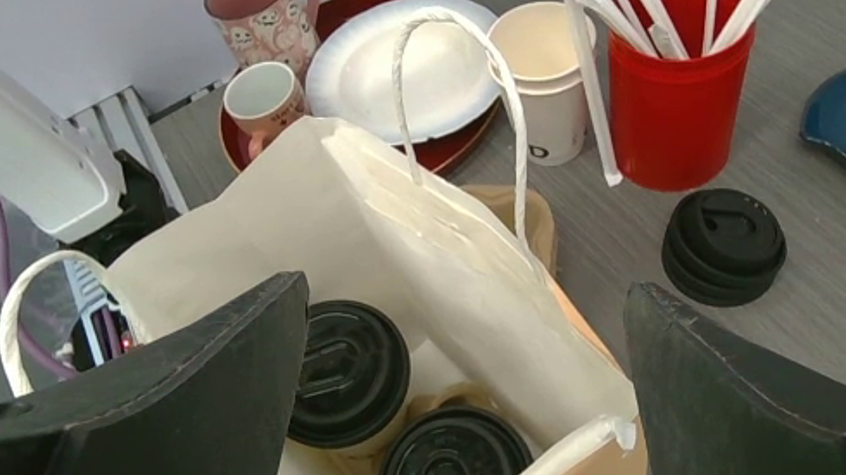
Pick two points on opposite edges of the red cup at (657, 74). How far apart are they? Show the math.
Actual span ~ 9.9 cm
Edge pixels: (611, 64), (739, 92)
Apparent span = sqrt((739 - 611)**2 + (92 - 64)**2) = 131 px
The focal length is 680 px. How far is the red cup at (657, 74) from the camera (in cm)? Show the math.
Depth = focal length * actual span / apparent span = 680 * 9.9 / 131 = 51.4 cm
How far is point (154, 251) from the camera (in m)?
0.304
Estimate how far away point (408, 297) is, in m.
0.408
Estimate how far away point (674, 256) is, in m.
0.521
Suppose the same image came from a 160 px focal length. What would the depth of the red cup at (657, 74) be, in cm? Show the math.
Depth = focal length * actual span / apparent span = 160 * 9.9 / 131 = 12.1 cm
